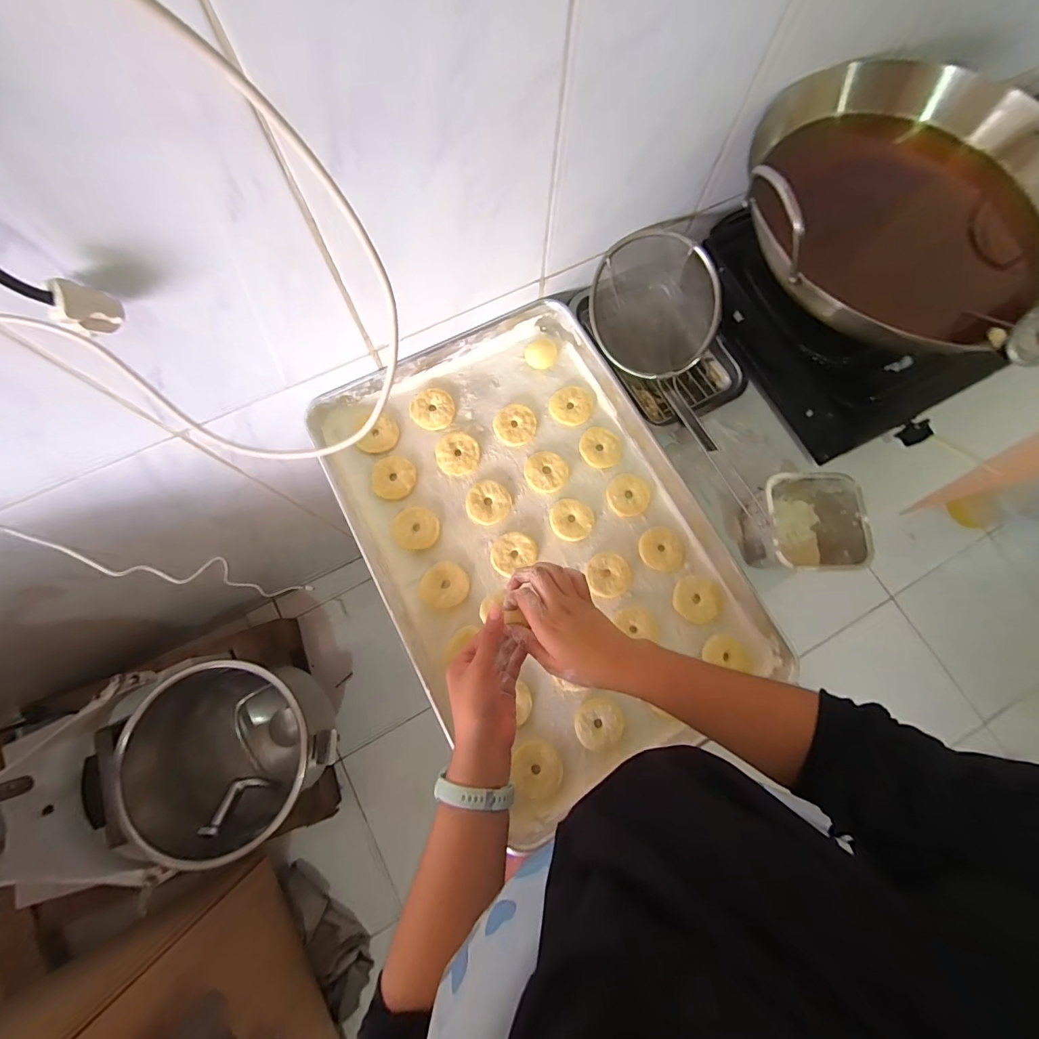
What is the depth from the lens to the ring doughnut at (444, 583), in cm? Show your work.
Opposite edges: (418, 586), (470, 586)
Actual span parallel to the image plane ≈ 6.7 cm
Span in the image = 470 - 418 = 52 px
Focal length ≈ 440 px
Depth = focal length · actual span / span in the image = 440 · 6.7 / 52 = 56.7 cm
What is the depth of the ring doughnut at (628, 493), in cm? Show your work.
Opposite edges: (605, 495), (651, 495)
Actual span parallel to the image plane ≈ 6.4 cm
Span in the image = 651 - 605 = 46 px
Depth = focal length · actual span / span in the image = 440 · 6.4 / 46 = 61.2 cm
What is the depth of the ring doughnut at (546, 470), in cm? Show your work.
Opposite edges: (523, 473), (569, 473)
Actual span parallel to the image plane ≈ 6.4 cm
Span in the image = 569 - 523 = 46 px
Depth = focal length · actual span / span in the image = 440 · 6.4 / 46 = 61.2 cm
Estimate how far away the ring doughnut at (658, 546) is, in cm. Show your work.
Opposite edges: (638, 549), (684, 549)
Actual span parallel to the image plane ≈ 6.3 cm
Span in the image = 684 - 638 = 46 px
Depth = focal length · actual span / span in the image = 440 · 6.3 / 46 = 60.3 cm
